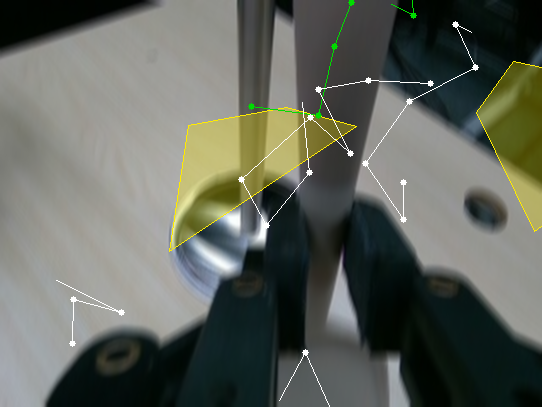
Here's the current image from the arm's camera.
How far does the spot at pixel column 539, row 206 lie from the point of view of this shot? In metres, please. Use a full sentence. The camera depth at the spot at pixel column 539, row 206 is 0.401 m.
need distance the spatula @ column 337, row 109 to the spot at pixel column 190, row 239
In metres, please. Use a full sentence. The Euclidean distance from the spatula @ column 337, row 109 to the spot at pixel column 190, row 239 measures 0.297 m.
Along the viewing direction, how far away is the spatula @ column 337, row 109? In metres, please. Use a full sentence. From where the picture was taken, the spatula @ column 337, row 109 is about 0.070 m away.
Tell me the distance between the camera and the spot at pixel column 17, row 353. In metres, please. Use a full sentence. The depth of the spot at pixel column 17, row 353 is 0.290 m.
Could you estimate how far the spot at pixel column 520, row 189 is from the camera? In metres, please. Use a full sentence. Looking through the camera, the spot at pixel column 520, row 189 is about 0.413 m away.
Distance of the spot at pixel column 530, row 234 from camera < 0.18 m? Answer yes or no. no
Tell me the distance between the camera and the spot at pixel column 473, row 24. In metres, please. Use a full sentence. As far as I can tell, the spot at pixel column 473, row 24 is 1.869 m from the camera.
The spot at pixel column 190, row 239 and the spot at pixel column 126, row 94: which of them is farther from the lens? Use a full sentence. From the camera's viewpoint, the farther of the spot at pixel column 190, row 239 and the spot at pixel column 126, row 94 is the spot at pixel column 126, row 94.
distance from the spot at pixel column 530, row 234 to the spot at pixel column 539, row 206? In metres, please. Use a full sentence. The segment joining the spot at pixel column 530, row 234 and the spot at pixel column 539, row 206 has a length of 0.046 m.
